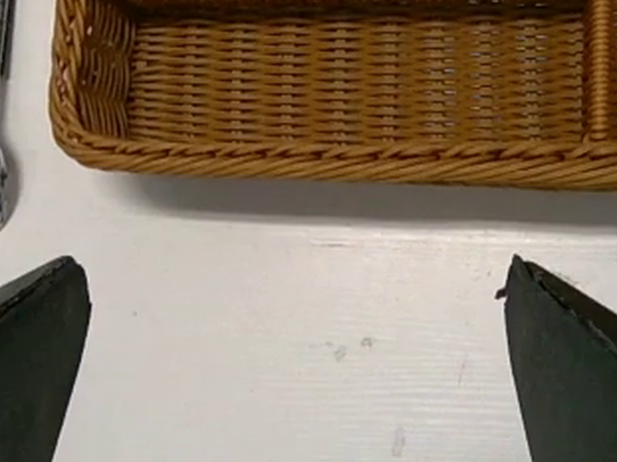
1. I'd like to know the distance between the brown wicker tray at (489, 165) and point (522, 36).
around 9.7 cm
2. ok so point (403, 316) and the brown wicker tray at (489, 165), which one is further away from the camera in this shot
point (403, 316)
3. How far does point (385, 379) lie from the point of view of this shot?
around 39.3 cm
4. Pick the farther one: point (522, 36) or point (572, 427).
point (522, 36)
5. camera to point (245, 44) distance pls
around 42.3 cm
6. Please report the distance between the lens and point (387, 229).
around 40.1 cm
